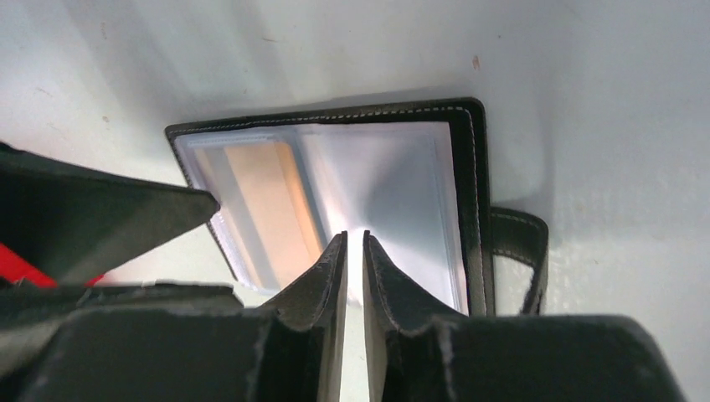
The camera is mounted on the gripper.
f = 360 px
closer one? pixel (x=99, y=155) / pixel (x=7, y=191)
=> pixel (x=7, y=191)
Relative to the camera, is pixel (x=235, y=267) farther off than pixel (x=467, y=244)? Answer yes or no.
=> Yes
Give me the depth of pixel (x=499, y=202). (Unit: inches) A rough figure will do. Just the number.
=> 5
Could you estimate how far pixel (x=372, y=173) is from the camera, in inches? A rough figure will do. Just the number.
=> 5
What distance is pixel (x=481, y=286) from the camera at, in inches? A rough figure will do. Just the number.
=> 6
